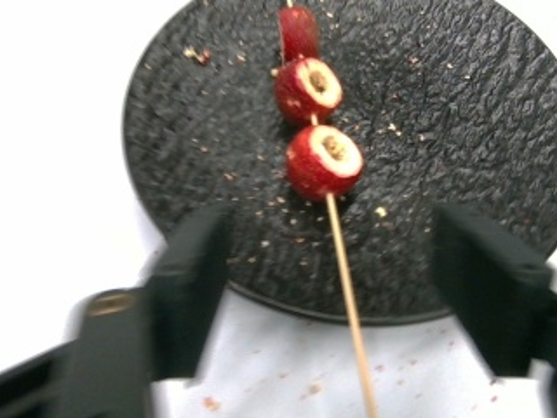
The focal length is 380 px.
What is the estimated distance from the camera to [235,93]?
0.19 meters

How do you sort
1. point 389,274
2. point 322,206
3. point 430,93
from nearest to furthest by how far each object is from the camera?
point 389,274
point 322,206
point 430,93

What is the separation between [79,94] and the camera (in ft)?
0.68

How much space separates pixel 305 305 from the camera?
131 mm

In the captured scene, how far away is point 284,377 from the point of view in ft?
0.47

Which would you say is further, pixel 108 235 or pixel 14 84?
pixel 14 84

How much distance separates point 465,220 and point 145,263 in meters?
0.13

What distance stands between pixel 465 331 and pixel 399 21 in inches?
7.23

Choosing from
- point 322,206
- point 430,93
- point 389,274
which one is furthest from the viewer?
point 430,93

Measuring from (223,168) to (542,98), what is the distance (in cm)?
15.4

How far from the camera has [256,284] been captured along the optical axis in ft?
0.44

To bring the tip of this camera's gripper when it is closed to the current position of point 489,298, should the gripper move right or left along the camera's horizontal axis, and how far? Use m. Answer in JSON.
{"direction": "right", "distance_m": 0.029}

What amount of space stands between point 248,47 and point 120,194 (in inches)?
3.94

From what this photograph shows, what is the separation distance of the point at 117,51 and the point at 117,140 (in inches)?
2.53

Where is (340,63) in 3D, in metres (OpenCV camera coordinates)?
(0.033, -0.078, 0.200)

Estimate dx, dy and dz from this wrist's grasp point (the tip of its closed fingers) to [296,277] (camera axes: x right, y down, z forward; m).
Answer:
(-0.007, 0.018, 0.026)

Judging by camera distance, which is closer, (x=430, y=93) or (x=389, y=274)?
(x=389, y=274)

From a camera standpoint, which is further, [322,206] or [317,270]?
[322,206]

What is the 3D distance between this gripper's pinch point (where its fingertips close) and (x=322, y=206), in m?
0.05

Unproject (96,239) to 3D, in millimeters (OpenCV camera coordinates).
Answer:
(-80, 13, 169)

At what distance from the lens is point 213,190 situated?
160mm

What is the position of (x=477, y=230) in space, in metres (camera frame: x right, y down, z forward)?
(0.044, 0.005, 0.081)

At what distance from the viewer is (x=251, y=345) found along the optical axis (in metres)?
0.15

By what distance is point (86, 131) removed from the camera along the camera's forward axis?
0.20m

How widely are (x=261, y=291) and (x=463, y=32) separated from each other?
0.580 feet

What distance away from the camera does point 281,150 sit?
0.18 metres

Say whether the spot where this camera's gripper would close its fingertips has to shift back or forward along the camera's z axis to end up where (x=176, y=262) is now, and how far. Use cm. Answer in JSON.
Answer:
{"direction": "back", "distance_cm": 3.8}
